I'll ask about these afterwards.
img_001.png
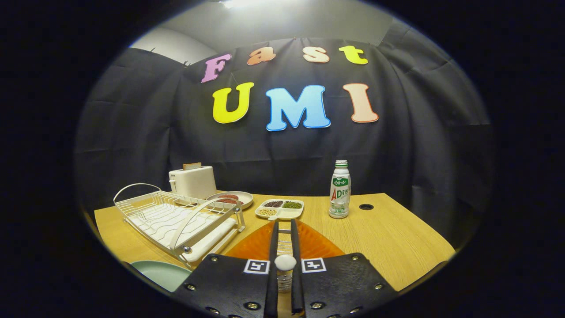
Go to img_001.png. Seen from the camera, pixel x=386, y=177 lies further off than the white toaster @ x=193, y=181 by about 16.8 cm.
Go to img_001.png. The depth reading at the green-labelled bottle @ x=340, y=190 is 38.6 cm.
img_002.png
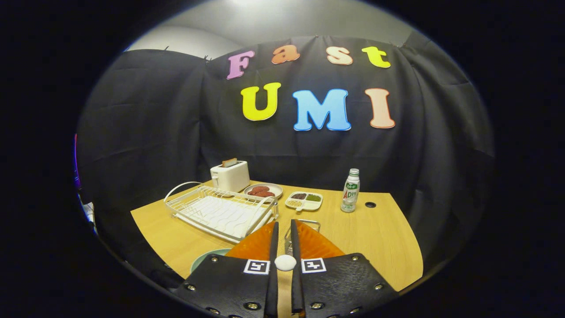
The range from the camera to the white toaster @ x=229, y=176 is 67.4 cm.
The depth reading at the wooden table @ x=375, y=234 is 35.5 cm.
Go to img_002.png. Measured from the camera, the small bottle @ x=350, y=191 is 50.2 cm away.
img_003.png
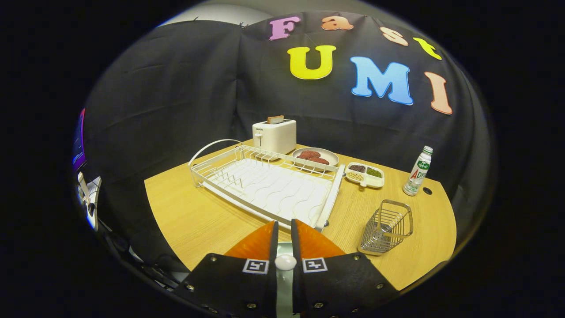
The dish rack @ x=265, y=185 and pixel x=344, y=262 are 37.1 cm apart.
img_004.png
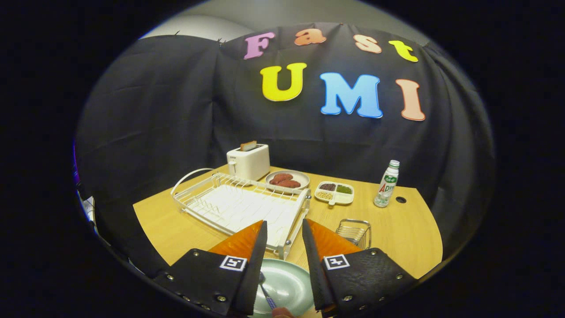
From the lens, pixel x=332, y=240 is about 9.5 cm away.
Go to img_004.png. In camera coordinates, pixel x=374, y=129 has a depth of 66.6 cm.
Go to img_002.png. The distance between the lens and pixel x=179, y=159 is 91.3 cm.
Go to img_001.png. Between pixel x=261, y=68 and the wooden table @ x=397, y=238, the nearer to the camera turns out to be the wooden table @ x=397, y=238.
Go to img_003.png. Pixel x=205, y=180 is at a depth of 33.8 cm.
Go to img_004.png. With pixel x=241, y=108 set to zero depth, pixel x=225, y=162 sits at 19.0 cm.
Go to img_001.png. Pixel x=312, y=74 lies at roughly 69.3 cm from the camera.
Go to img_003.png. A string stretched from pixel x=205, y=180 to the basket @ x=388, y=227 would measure 47.0 cm.
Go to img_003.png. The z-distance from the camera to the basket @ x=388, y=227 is 23.6 cm.
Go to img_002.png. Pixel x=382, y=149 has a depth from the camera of 72.8 cm.
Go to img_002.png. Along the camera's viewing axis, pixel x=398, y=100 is 59.8 cm out.
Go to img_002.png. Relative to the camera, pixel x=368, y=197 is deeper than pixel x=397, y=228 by 29.9 cm.
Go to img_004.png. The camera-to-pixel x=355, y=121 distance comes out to 69.5 cm.
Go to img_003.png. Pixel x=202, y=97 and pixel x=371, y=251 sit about 114.8 cm from each other.
